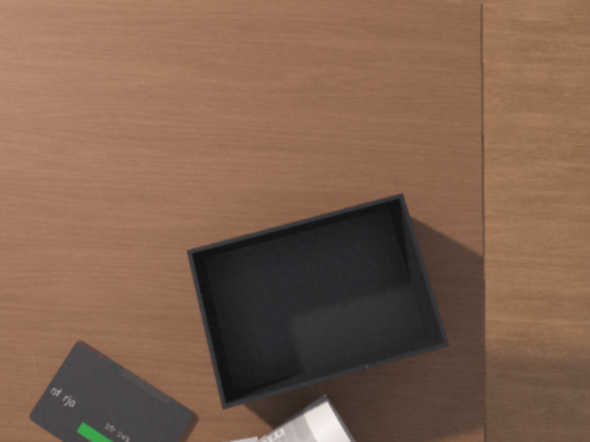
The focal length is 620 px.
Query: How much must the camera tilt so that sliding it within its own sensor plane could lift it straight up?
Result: Approx. 83 deg.
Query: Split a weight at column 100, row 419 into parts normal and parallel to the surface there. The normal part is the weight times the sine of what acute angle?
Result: Approx. 90 deg.
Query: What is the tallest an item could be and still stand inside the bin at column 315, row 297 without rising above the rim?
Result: Approx. 47 millimetres.
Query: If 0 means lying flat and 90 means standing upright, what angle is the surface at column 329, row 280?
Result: Approx. 0 deg.
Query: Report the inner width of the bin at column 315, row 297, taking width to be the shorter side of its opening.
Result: Approx. 84 millimetres.
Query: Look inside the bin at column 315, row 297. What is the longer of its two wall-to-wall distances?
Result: Approx. 124 millimetres.
